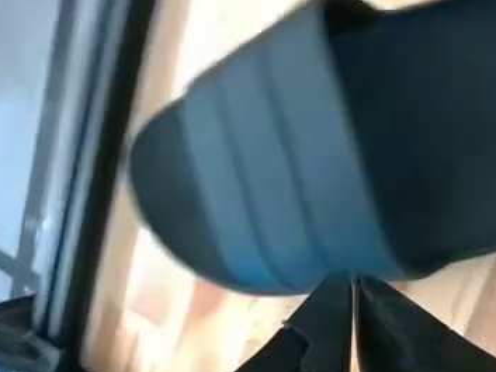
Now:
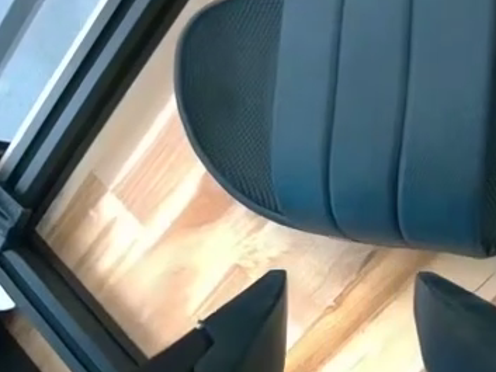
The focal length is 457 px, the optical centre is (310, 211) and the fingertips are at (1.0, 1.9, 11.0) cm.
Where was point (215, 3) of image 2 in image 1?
[147, 124]
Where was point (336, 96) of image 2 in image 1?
[246, 179]
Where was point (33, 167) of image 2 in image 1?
[57, 312]
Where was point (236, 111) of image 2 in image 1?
[191, 210]
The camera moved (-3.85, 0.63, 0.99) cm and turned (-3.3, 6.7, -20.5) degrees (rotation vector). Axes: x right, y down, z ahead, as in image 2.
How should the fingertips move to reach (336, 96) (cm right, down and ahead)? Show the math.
Same point in image 1: (246, 179)
Lens distortion: small
Without the rotation = (246, 179) rotated by (3.3, -6.7, 20.5) degrees = (211, 121)
Parallax in x = 211 − 336 = -125 px
Pixels from centre = 211 − 310 = -99 px
Depth = (focal length × move right − pixels from centre × move ahead) / parallax = (457 × (-3.85) − (-99) × 0.99) / (-125) = (-1759.45 − (-98.01)) / (-125) = -1661.44 / (-125) = 13.3 cm
Right of the camera = (x − centre x) × depth / focal length = (336 − 310) × 13.3 / 457 = 0.8 cm
Down from the camera = (y − centre y) × depth / focal length = (96 − 211) × 13.3 / 457 = -3.3 cm
From the fingertips = (right, down, depth) − fingertips = (0.8, -3.3, 13.3) − (1.0, 1.9, 11.0) = (-0.2, -5.2, 2.3) cm
Is that point where the fingertips would close? no
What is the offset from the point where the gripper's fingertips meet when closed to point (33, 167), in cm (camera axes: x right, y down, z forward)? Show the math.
Same point in image 1: (57, 312)
Lens distortion: small
Without the rotation = (57, 312) rotated by (3.3, -6.7, 20.5) degrees = (-32, 181)
Parallax in x = -32 − 33 = -65 px
Pixels from centre = -32 − 310 = -342 px
Depth = (focal length × move right − pixels from centre × move ahead) / parallax = (457 × (-3.85) − (-342) × 0.99) / (-65) = (-1759.45 − (-338.58)) / (-65) = -1420.87 / (-65) = 21.9 cm
Right of the camera ≈ -13.5 cm
Down from the camera ≈ -2.1 cm
From the fingertips = (right, down, depth) − fingertips = (-13.5, -2.1, 21.9) − (1.0, 1.9, 11.0) = (-14.5, -4.0, 10.9) cm
Is that point where the fingertips would close? no
